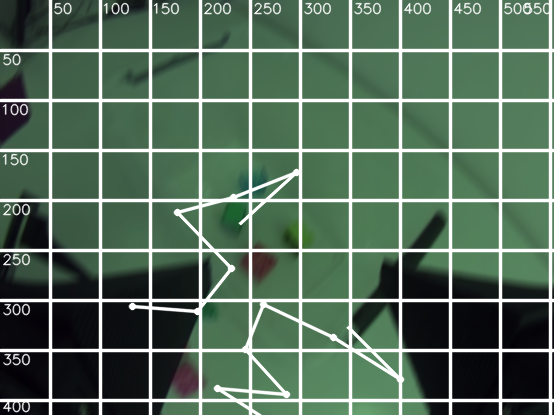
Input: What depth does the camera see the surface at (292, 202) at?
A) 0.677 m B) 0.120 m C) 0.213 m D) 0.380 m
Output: D) 0.380 m
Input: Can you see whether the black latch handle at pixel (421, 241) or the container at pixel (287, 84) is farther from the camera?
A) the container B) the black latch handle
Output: A) the container
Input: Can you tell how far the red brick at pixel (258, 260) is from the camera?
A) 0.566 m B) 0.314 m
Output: B) 0.314 m
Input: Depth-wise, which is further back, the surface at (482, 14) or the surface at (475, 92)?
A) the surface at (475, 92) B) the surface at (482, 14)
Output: A) the surface at (475, 92)
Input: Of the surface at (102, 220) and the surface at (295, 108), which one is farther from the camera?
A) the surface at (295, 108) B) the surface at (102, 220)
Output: B) the surface at (102, 220)
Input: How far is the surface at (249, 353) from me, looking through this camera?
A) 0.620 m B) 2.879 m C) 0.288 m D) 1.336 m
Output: C) 0.288 m
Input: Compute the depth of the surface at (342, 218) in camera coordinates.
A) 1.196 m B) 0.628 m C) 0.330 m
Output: C) 0.330 m
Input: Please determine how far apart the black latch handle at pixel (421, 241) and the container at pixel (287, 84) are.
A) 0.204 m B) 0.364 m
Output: A) 0.204 m
